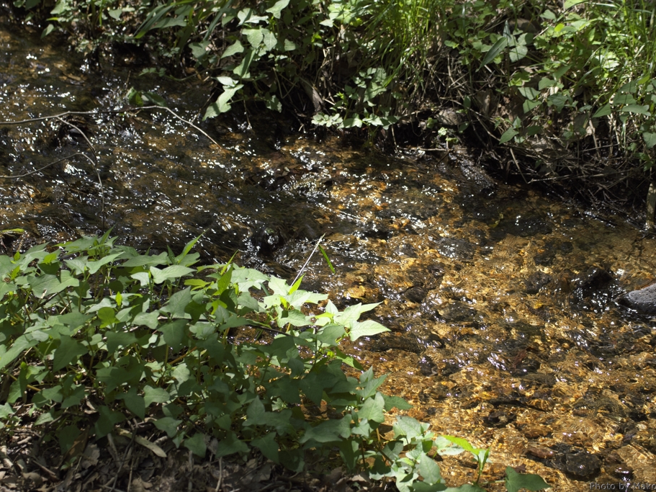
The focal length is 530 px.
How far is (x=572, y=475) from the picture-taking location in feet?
6.02

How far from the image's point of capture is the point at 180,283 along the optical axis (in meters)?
2.27

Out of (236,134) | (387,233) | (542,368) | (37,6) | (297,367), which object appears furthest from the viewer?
(37,6)

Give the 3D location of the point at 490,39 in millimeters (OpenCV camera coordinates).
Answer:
(1060, -1347, 3453)

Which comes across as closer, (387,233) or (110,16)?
(387,233)

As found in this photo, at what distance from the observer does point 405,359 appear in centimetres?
230

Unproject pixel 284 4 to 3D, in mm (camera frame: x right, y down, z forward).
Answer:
(-278, -1548, 3372)

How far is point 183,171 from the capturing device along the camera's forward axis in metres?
3.27

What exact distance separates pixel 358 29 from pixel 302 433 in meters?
3.02

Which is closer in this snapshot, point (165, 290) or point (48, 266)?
point (48, 266)

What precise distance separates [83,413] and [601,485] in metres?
1.72

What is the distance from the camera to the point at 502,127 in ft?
11.7

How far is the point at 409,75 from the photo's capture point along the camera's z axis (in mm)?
3721

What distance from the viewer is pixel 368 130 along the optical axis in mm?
3788

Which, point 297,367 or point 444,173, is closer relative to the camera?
point 297,367

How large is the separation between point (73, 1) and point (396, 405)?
4383mm

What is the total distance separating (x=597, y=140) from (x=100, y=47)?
3.72 m

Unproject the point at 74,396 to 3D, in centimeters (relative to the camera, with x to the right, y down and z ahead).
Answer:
(-73, 44, 151)

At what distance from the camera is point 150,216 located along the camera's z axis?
9.36 ft

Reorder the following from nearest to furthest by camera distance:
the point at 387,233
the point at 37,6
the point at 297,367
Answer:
the point at 297,367 → the point at 387,233 → the point at 37,6

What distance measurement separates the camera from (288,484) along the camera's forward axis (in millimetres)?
1571

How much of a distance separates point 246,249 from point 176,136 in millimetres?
1223

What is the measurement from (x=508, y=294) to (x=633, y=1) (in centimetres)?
211
